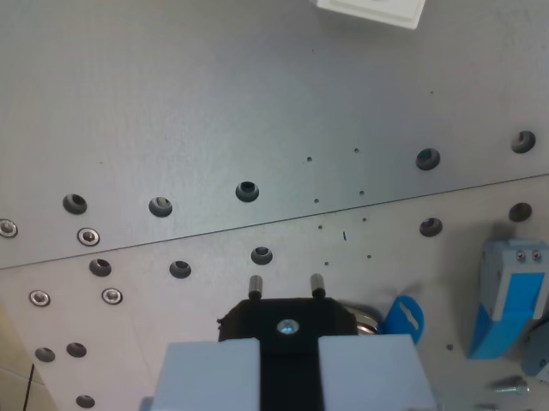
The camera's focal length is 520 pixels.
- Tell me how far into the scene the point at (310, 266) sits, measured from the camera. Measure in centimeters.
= 44.0
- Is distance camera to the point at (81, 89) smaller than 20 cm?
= No
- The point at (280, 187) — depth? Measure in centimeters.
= 40.6
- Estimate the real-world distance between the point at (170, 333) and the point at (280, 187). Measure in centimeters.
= 17.6
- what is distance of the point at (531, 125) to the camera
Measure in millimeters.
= 385
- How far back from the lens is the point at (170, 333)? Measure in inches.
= 18.6
